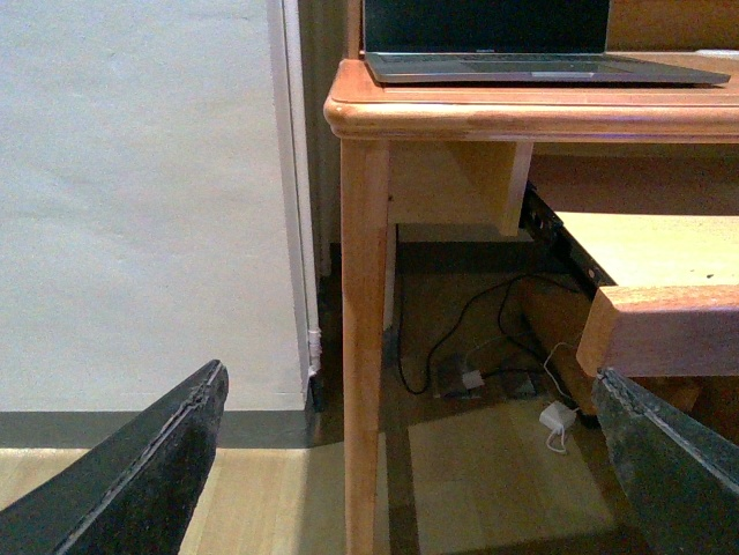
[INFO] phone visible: NO
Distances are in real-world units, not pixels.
[INFO] the spot at pixel x=707, y=460 → the spot at pixel x=291, y=533 length: 34.0 inches
